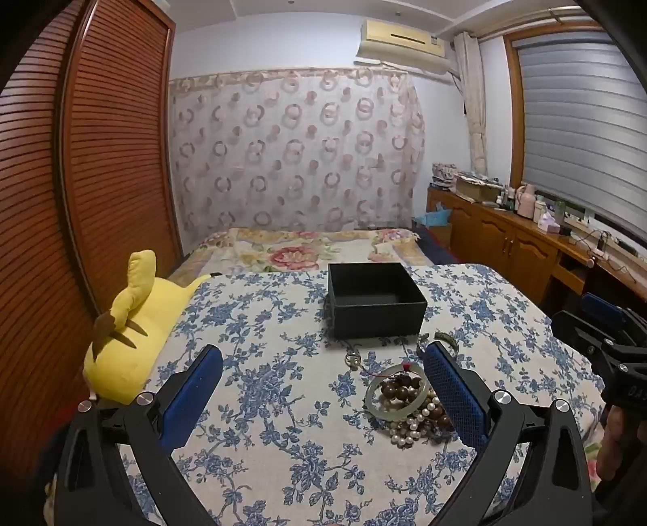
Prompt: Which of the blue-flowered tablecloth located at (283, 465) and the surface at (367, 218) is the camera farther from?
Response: The surface at (367, 218) is further.

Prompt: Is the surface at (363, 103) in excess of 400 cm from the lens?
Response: No

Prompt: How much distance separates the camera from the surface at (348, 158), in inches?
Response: 79.5 in or so.

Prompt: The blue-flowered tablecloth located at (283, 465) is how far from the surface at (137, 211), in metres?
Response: It comes to 1.075 m.

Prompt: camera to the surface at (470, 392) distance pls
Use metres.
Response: 0.068 m from the camera.

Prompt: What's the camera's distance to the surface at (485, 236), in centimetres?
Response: That's 150.3 cm.

